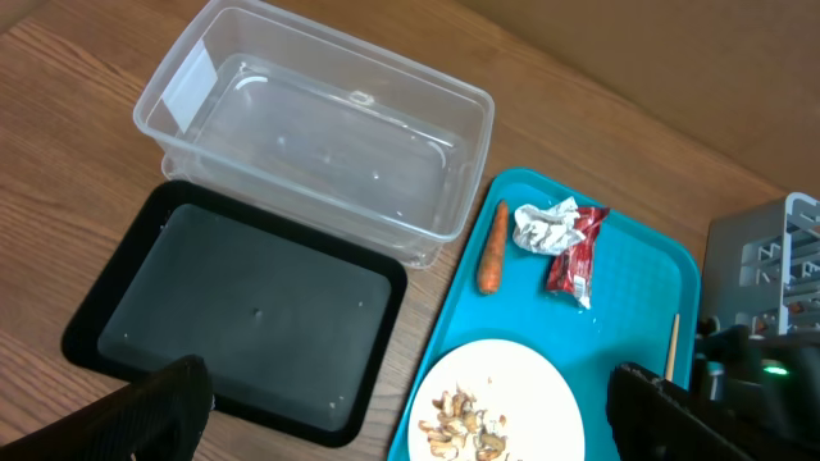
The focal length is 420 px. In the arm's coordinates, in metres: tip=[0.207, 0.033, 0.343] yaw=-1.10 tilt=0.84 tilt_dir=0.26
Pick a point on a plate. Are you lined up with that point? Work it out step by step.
Plate: pixel (496, 369)
Going straight down, the gripper lands at: (327, 384)
Offset right in the image ≈ 0.179 m
Offset up in the image ≈ 0.019 m
Image right, in the arm's axes = (cos(yaw), sin(yaw)) = (cos(-1.10), sin(-1.10)) = (0.454, -0.891)
Image up, in the arm's axes = (-sin(yaw), cos(yaw)) = (0.891, 0.454)
Move = offset right * image right + offset up * image up = 0.179 * (0.454, -0.891) + 0.019 * (0.891, 0.454) = (0.098, -0.151) m
Goal = tip + move = (0.207, 0.033) + (0.098, -0.151) = (0.305, -0.118) m
Distance to move = sqrt(0.098^2 + (-0.151)^2) = 0.180 m
Lined up (within 0.02 m)? 0.180 >= 0.02, so no
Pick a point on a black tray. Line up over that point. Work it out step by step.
Black tray: pixel (232, 287)
Going straight down, the gripper lands at: (327, 384)
Offset right in the image ≈ -0.104 m
Offset up in the image ≈ 0.092 m
Image right, in the arm's axes = (cos(yaw), sin(yaw)) = (cos(-1.10), sin(-1.10)) = (0.454, -0.891)
Image up, in the arm's axes = (-sin(yaw), cos(yaw)) = (0.891, 0.454)
Move = offset right * image right + offset up * image up = -0.104 * (0.454, -0.891) + 0.092 * (0.891, 0.454) = (0.035, 0.134) m
Goal = tip + move = (0.207, 0.033) + (0.035, 0.134) = (0.242, 0.167) m
Distance to move = sqrt(0.035^2 + 0.134^2) = 0.138 m
Lined up before moving (within 0.02 m)? 0.138 >= 0.02, so no
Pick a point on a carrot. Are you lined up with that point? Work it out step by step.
Carrot: pixel (491, 264)
Going straight down, the gripper lands at: (327, 384)
Offset right in the image ≈ 0.171 m
Offset up in the image ≈ 0.132 m
Image right, in the arm's axes = (cos(yaw), sin(yaw)) = (cos(-1.10), sin(-1.10)) = (0.454, -0.891)
Image up, in the arm's axes = (-sin(yaw), cos(yaw)) = (0.891, 0.454)
Move = offset right * image right + offset up * image up = 0.171 * (0.454, -0.891) + 0.132 * (0.891, 0.454) = (0.195, -0.092) m
Goal = tip + move = (0.207, 0.033) + (0.195, -0.092) = (0.402, -0.059) m
Distance to move = sqrt(0.195^2 + (-0.092)^2) = 0.216 m
Lined up (within 0.02 m)? 0.216 >= 0.02, so no
